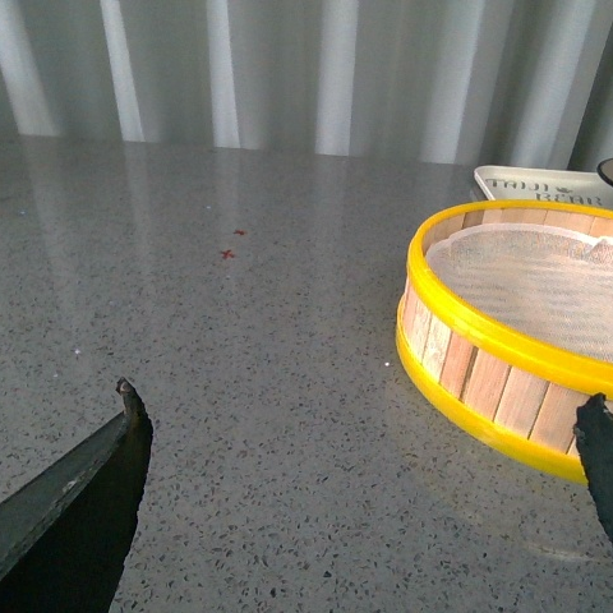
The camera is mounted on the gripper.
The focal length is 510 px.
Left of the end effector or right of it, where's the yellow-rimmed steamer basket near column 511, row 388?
Right

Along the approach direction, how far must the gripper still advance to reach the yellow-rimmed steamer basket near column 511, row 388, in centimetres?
11.2 centimeters

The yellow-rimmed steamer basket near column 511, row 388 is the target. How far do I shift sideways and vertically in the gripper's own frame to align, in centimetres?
Right by 8.5 centimeters and down by 8.1 centimeters

